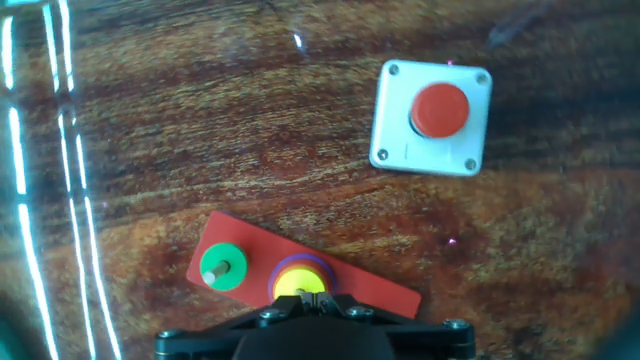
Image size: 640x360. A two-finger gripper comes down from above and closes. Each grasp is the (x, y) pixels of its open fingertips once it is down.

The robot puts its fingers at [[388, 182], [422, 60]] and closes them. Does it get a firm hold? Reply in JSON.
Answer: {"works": true}

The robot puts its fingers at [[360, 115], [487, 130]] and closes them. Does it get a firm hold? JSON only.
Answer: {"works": true}

